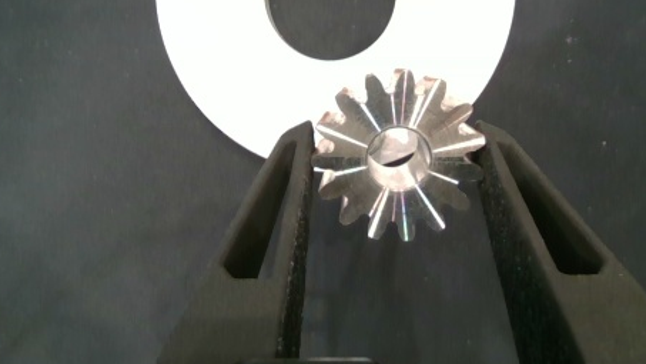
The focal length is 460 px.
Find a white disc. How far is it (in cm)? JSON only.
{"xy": [263, 87], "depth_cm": 18.9}
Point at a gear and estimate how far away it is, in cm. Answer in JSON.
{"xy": [398, 142], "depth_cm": 11.4}
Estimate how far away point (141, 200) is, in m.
0.21
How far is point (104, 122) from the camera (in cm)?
20.4
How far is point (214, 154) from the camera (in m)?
0.20
